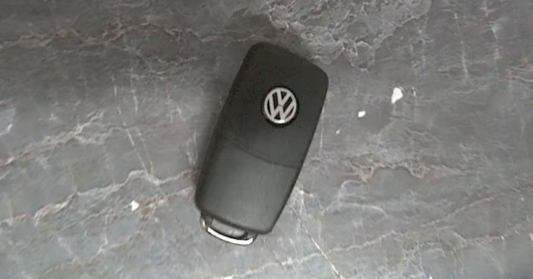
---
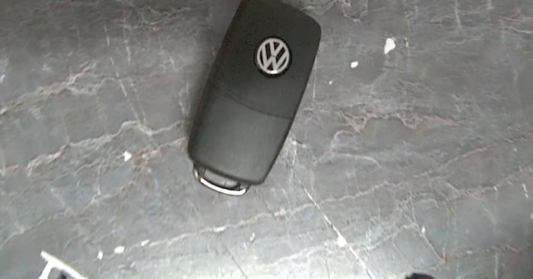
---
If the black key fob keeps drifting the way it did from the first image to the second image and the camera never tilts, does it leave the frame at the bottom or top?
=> top
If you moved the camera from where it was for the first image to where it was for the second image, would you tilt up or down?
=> down
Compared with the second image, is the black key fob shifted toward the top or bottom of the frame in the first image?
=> bottom
